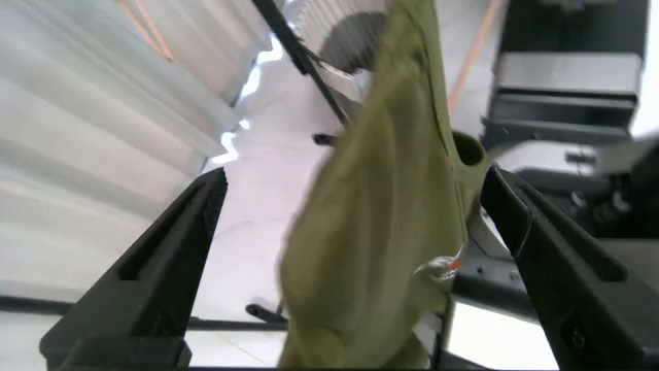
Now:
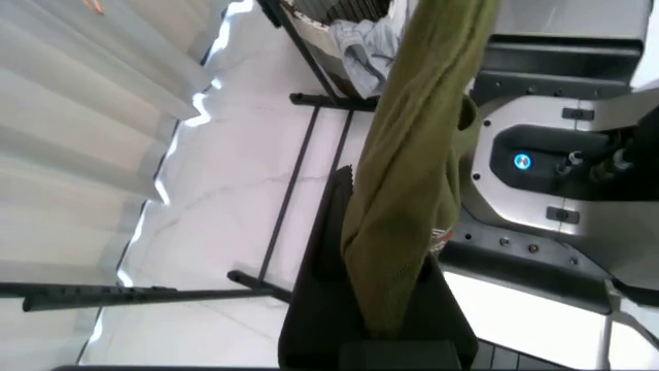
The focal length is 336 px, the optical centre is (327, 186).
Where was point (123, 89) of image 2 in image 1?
[160, 127]
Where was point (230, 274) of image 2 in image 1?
[248, 307]
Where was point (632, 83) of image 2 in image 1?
[631, 132]
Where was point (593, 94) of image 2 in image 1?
[594, 141]
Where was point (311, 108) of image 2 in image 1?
[332, 149]
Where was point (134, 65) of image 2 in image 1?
[172, 107]
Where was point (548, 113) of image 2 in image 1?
[553, 157]
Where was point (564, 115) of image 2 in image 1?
[568, 160]
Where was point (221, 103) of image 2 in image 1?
[248, 142]
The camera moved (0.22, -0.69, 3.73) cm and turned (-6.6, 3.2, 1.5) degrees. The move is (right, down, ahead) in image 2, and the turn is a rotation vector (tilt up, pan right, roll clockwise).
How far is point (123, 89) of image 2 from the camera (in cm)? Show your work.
Same point in image 1: (160, 127)
Lens distortion: small
Corrected for the turn = (160, 127) rotated by (6.6, -3.2, -1.5) degrees = (129, 89)
Shift in x = 129 - 123 = 6 px, too small to triangulate
Depth: about 127.4 cm
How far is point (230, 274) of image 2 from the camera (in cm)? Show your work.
Same point in image 1: (248, 307)
Lens distortion: small
Corrected for the turn = (248, 307) rotated by (6.6, -3.2, -1.5) degrees = (234, 268)
Shift in y = 268 - 274 = -6 px, too small to triangulate
Depth: about 119.1 cm
